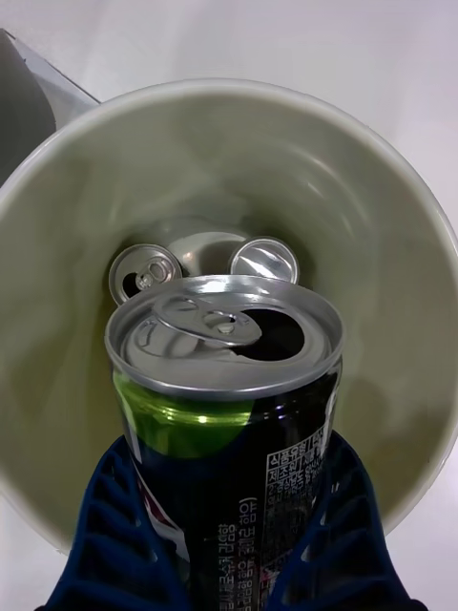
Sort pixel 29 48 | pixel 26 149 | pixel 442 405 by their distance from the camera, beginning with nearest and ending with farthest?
pixel 442 405
pixel 26 149
pixel 29 48

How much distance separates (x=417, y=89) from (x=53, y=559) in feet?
1.957

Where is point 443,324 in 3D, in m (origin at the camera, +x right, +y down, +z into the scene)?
(0.099, 0.007, 0.168)

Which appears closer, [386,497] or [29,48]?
[386,497]

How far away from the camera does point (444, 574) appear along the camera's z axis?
40.4 centimetres

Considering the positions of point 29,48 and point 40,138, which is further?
point 29,48

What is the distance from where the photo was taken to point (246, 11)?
14.05 inches

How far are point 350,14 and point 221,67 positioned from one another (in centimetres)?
13.6

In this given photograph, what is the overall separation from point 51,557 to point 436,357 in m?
0.409

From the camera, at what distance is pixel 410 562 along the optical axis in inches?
15.78

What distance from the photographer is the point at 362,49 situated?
362 mm

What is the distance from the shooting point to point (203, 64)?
35.7 cm

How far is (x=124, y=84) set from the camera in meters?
0.354

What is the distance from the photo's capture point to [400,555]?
1.311 feet

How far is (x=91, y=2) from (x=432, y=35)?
1.092 feet

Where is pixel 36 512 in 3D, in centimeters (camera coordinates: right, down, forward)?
(-7.8, 8.5, 15.4)

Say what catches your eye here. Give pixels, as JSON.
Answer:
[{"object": "can", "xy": [230, 420]}, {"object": "green bin", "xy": [373, 211]}]

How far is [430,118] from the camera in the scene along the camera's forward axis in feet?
1.217
